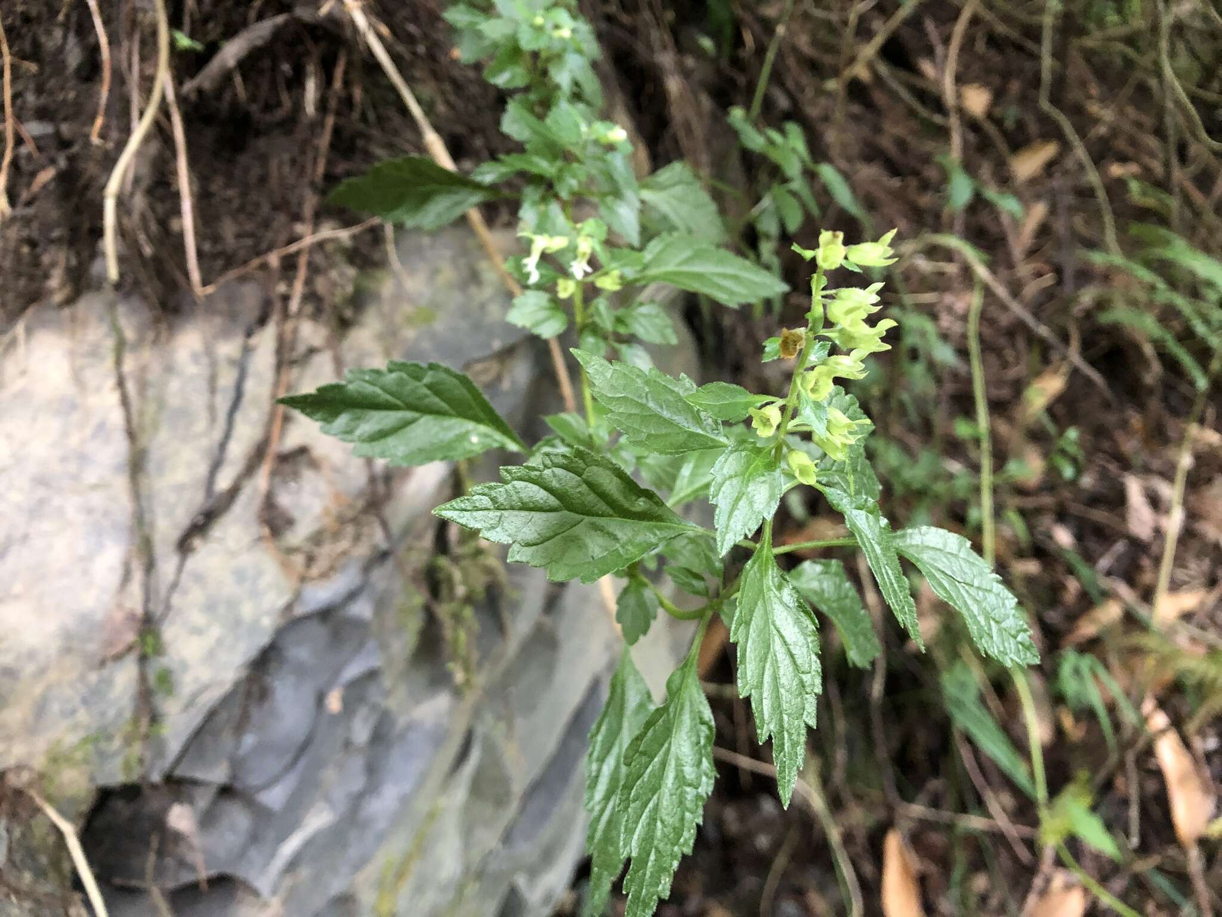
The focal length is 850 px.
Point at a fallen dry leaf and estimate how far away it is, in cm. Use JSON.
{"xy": [1181, 778], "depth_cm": 31.3}
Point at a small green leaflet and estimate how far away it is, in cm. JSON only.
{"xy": [568, 515], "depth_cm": 14.6}
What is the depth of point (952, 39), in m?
0.339
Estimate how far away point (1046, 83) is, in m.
0.345
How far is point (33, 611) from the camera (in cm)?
18.2
